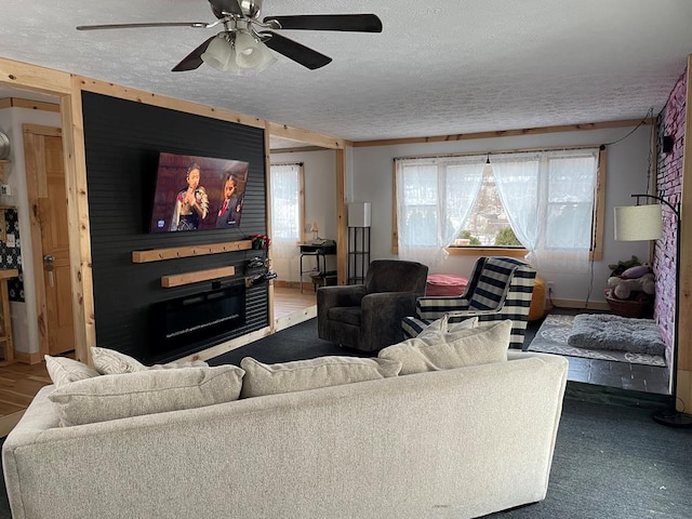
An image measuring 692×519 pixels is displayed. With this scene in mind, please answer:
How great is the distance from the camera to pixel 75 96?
11.3 ft

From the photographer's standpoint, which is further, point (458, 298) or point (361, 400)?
point (458, 298)

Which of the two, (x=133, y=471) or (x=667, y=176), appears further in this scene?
(x=667, y=176)

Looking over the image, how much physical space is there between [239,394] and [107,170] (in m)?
2.59

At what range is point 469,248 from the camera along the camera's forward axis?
6945 millimetres

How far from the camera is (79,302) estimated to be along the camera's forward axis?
11.7 feet

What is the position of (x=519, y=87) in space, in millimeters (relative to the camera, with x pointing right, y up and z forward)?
(1372, 1364, 3965)

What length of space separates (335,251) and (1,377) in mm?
4670

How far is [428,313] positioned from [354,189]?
3.72m

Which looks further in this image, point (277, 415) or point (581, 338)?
point (581, 338)

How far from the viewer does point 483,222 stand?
6918 mm

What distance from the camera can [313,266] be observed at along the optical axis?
8234 mm

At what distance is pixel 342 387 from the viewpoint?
6.18 ft

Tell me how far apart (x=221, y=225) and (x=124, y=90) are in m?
1.45

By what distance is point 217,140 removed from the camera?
4770 millimetres

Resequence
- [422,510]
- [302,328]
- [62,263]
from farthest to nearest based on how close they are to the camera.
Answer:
[302,328] > [62,263] > [422,510]

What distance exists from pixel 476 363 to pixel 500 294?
77.0 inches

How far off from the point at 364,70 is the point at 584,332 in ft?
9.98

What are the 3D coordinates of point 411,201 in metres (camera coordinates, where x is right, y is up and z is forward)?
(0.94, 0.83, 7.20)

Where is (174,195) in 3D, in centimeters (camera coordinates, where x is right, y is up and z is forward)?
(-141, 53, 412)

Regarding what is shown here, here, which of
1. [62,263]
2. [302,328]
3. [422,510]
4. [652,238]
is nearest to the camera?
[422,510]

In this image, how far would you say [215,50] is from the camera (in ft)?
6.82

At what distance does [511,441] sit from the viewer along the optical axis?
2186 millimetres
